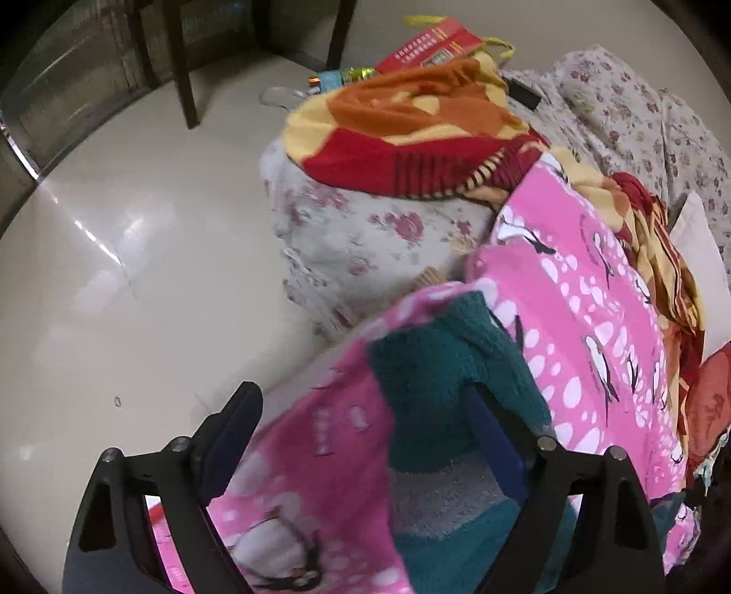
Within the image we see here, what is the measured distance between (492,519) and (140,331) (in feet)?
2.758

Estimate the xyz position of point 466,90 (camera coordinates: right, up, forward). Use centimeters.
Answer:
(14.2, 29.7, 28.1)

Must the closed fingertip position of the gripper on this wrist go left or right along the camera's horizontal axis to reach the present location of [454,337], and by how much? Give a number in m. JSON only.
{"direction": "right", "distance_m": 0.039}

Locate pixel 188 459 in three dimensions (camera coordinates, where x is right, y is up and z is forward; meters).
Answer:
(-0.050, -0.044, 0.060)

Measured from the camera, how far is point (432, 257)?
8.24 inches

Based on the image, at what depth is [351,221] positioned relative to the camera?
0.725ft

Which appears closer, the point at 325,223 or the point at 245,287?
the point at 325,223

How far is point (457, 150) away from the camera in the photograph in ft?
0.636

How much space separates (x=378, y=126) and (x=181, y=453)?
25.8 cm

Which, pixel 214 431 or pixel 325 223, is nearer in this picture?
pixel 214 431

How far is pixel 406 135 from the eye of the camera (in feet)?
0.676

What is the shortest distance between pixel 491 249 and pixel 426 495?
0.397 feet

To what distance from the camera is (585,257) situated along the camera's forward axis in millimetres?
170

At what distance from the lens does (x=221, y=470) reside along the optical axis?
0.066 metres

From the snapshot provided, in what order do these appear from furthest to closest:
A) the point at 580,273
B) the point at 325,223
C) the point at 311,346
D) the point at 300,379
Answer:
the point at 311,346
the point at 325,223
the point at 580,273
the point at 300,379

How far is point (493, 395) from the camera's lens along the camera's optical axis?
98mm

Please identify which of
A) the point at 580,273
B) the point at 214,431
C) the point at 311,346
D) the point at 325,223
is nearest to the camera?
the point at 214,431

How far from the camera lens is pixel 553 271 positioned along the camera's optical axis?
160 millimetres

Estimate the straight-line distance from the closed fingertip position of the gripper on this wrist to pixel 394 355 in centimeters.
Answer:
2.1

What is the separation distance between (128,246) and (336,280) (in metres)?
0.845

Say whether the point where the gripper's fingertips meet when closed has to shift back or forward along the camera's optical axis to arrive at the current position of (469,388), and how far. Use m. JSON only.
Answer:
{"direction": "back", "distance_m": 0.030}

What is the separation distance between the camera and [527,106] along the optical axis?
0.360m

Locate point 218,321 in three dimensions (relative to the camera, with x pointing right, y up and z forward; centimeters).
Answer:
(-36.8, -3.6, 64.9)

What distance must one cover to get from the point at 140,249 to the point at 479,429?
37.81 inches

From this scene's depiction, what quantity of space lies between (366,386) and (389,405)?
0.046 feet

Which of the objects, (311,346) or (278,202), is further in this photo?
(311,346)

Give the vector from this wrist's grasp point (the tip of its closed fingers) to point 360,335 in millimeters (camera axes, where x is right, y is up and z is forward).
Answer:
(-1, 21, 8)
